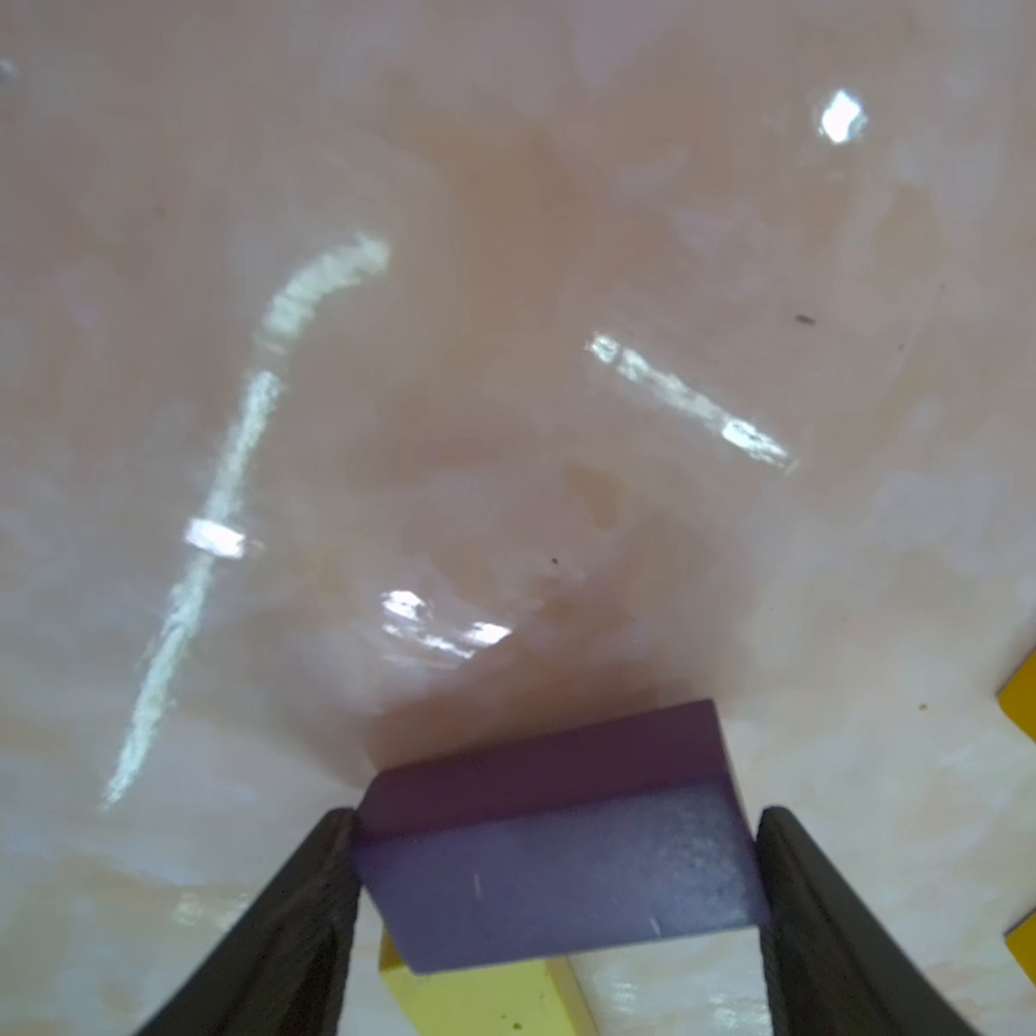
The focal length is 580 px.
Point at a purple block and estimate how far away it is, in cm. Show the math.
Position in the image: (563, 843)
Edge pixels: (370, 893), (741, 810)
Size in pixels = √((741 − 370)² + (893 − 810)²) = 380 px
Actual size ≈ 5.7 cm
Depth = focal length × actual size / size in pixels = 580 × 5.7 / 380 = 8.7 cm
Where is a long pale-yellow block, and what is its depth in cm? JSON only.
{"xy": [523, 998], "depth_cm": 11.8}
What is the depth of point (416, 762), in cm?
10.2
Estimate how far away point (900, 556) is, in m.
0.098
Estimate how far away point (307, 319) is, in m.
0.071
